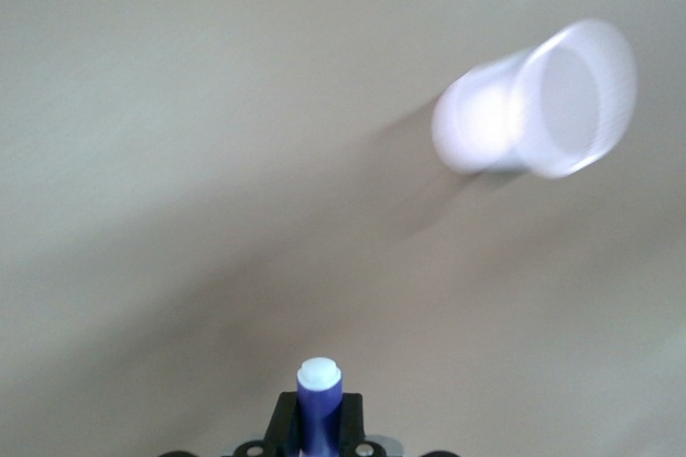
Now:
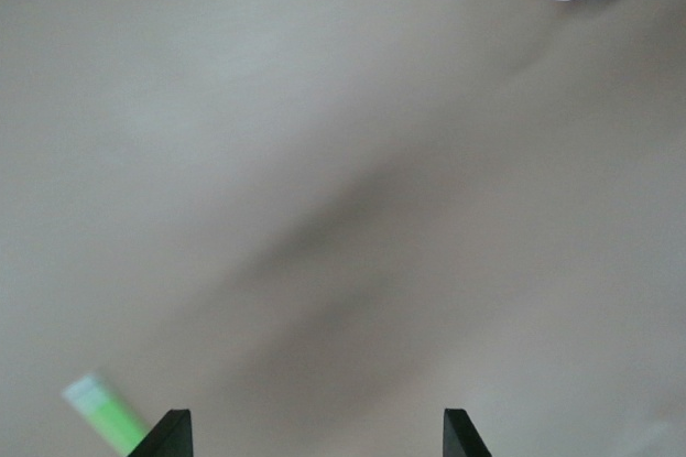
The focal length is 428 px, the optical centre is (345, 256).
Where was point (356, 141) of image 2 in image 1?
[186, 295]
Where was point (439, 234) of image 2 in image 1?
hidden
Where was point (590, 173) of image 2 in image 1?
[470, 352]
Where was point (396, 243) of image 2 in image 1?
[230, 432]
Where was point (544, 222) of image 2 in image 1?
[418, 406]
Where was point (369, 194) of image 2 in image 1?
[197, 365]
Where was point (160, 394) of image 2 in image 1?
out of view
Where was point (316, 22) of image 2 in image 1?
[147, 134]
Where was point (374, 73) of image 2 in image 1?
[223, 211]
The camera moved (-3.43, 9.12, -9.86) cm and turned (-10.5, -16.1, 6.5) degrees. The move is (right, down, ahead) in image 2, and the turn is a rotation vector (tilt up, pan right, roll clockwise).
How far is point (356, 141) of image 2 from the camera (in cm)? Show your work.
Same point in image 1: (186, 295)
Lens distortion: small
Corrected for the turn = (186, 295) rotated by (10.5, 16.1, -6.5) degrees = (314, 226)
Parallax in y = 226 - 141 = 85 px
Pixels from centre = 226 - 256 = -30 px
Depth = (focal length × move down - pixels from centre × move ahead) / parallax = (428 × 9.12 - (-30) × (-9.86)) / 85 = (3903.36 - 295.8) / 85 = 3607.56 / 85 = 42.4 cm
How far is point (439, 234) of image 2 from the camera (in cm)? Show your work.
Same point in image 1: hidden, so can't triangulate
Depth ≈ 46.4 cm
